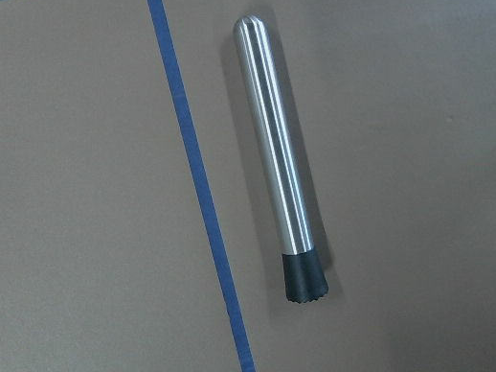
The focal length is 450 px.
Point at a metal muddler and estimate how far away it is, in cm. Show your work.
Pixel: (304, 276)
Opposite edges: (242, 18), (309, 300)
Size in the image = sqrt((309 - 242)^2 + (300 - 18)^2) = 290 px
Physical size ≈ 20.6 cm
Distance from the camera = focal length * physical size / size in the image = 450 * 20.6 / 290 = 32.0 cm
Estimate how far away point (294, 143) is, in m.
0.339
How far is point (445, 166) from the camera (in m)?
0.362
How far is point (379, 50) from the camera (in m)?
0.347
